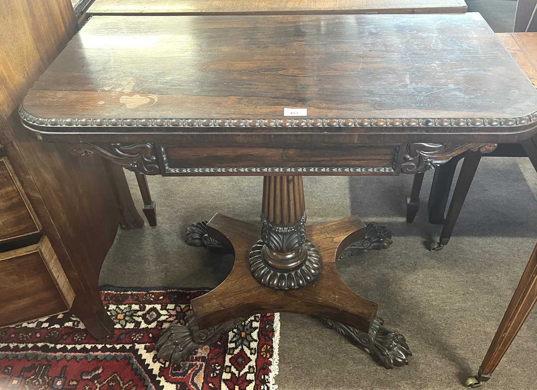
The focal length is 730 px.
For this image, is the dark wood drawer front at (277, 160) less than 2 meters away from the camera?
yep

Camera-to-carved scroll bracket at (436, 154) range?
around 1.30 meters

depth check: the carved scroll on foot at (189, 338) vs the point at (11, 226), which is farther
the carved scroll on foot at (189, 338)

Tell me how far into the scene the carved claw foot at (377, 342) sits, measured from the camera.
around 1.62 meters

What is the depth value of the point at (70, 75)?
around 1.37 meters

